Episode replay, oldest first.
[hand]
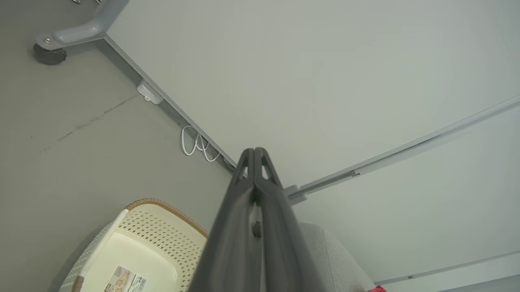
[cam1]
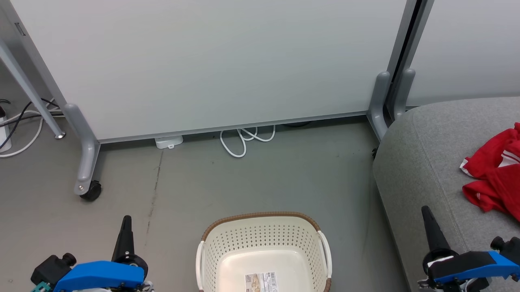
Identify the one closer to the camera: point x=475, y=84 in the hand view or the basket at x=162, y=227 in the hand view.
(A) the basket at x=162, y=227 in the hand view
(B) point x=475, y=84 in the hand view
A
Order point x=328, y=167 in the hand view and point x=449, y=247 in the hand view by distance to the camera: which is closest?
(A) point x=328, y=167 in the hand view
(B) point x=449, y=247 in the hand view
A
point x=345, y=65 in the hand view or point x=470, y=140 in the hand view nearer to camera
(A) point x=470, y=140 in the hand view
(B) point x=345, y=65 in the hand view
B
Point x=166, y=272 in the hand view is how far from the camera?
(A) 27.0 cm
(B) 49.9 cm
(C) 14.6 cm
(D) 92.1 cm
B
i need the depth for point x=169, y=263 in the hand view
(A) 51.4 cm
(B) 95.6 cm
A
